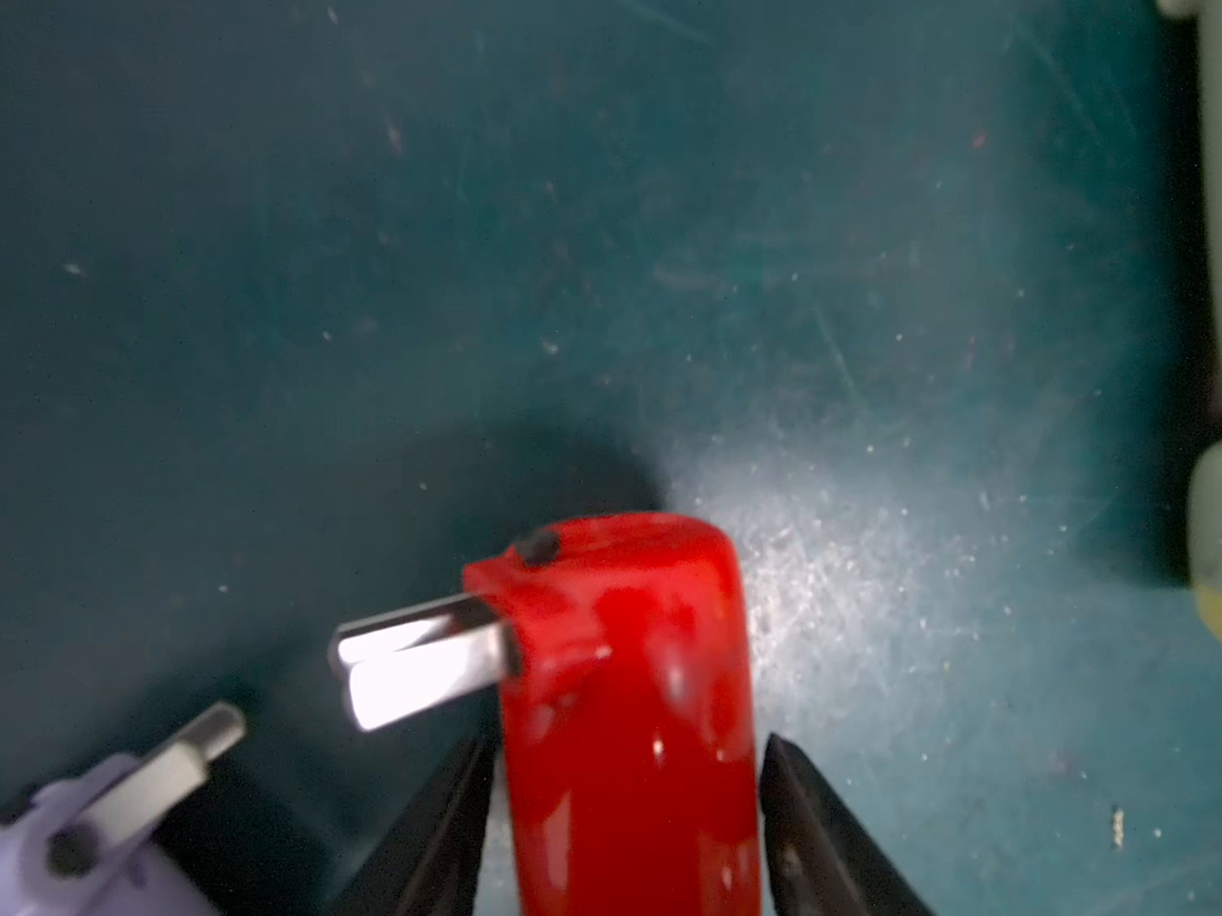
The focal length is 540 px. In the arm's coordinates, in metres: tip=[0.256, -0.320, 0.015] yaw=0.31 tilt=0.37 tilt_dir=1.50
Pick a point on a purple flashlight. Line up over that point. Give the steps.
Purple flashlight: pixel (29, 904)
Where the gripper would land: (625, 772)
Error right in the picture ≈ -0.084 m
Error up in the picture ≈ -0.003 m
Picture right, in the arm's axes = (cos(yaw), sin(yaw)) = (cos(0.31), sin(0.31)) = (0.952, 0.305)
Picture up, in the arm's axes = (-sin(yaw), cos(yaw)) = (-0.305, 0.952)
Move = error right * picture right + error up * picture up = -0.084 * (0.952, 0.305) + (-0.003) * (-0.305, 0.952) = (-0.079, -0.028) m
Target = tip + move = (0.256, -0.320) + (-0.079, -0.028) = (0.177, -0.348) m
Distance to move = sqrt((-0.079)^2 + (-0.028)^2) = 0.084 m
Lined up already (within 0.02 m)? 0.084 >= 0.02, so no
